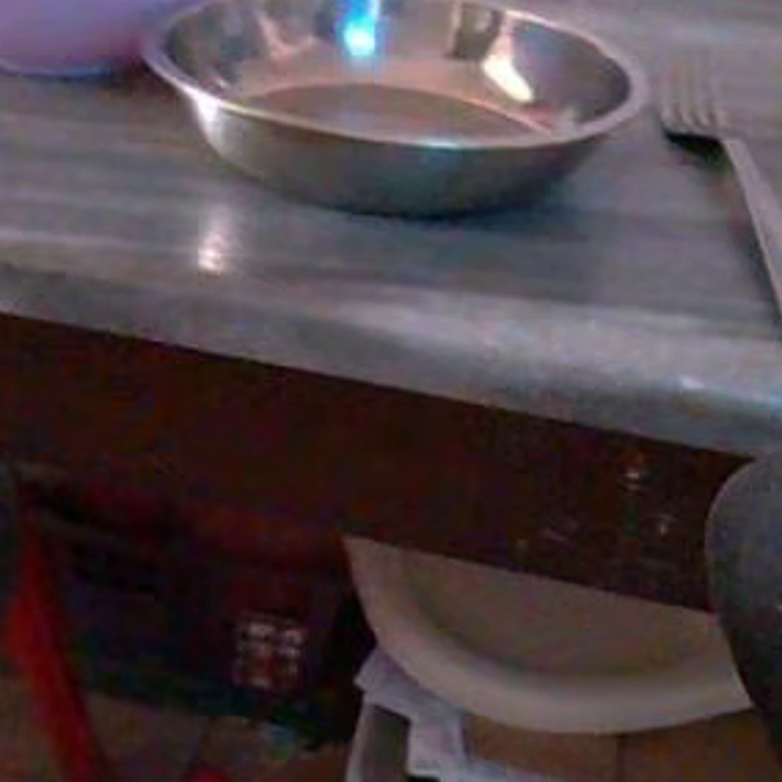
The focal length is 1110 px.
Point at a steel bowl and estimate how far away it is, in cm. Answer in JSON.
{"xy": [392, 56], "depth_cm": 35.6}
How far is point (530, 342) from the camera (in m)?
0.251
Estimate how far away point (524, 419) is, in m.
0.255
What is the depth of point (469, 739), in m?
0.693
